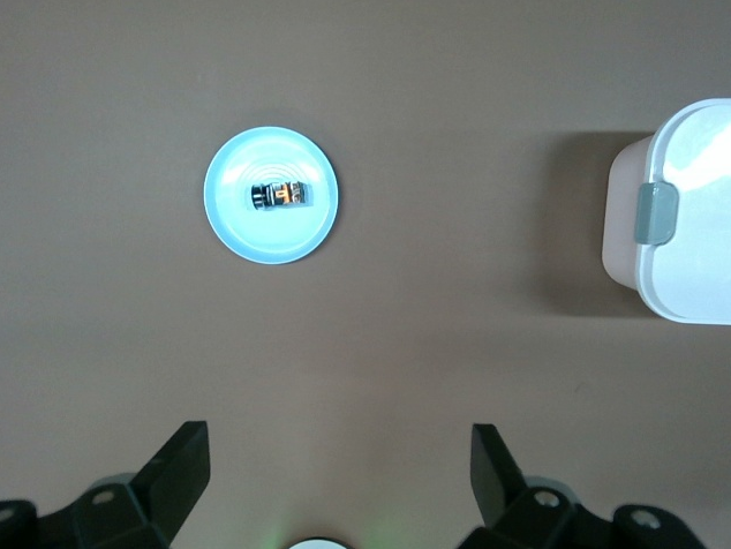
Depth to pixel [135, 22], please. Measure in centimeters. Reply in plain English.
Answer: From where the picture was taken, pixel [135, 22] is about 60.4 cm away.
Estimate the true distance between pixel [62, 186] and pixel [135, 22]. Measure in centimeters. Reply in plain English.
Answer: Pixel [62, 186] and pixel [135, 22] sit about 24.9 cm from each other.
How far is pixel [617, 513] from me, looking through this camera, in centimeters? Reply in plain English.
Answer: The camera sees pixel [617, 513] at a depth of 9.9 cm.
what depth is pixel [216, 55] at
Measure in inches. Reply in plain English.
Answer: Seen from the camera, pixel [216, 55] lies at a depth of 23.9 in.
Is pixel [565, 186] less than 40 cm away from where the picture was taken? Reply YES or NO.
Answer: NO
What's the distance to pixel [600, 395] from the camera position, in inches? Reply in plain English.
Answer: Pixel [600, 395] appears at a camera distance of 25.8 in.
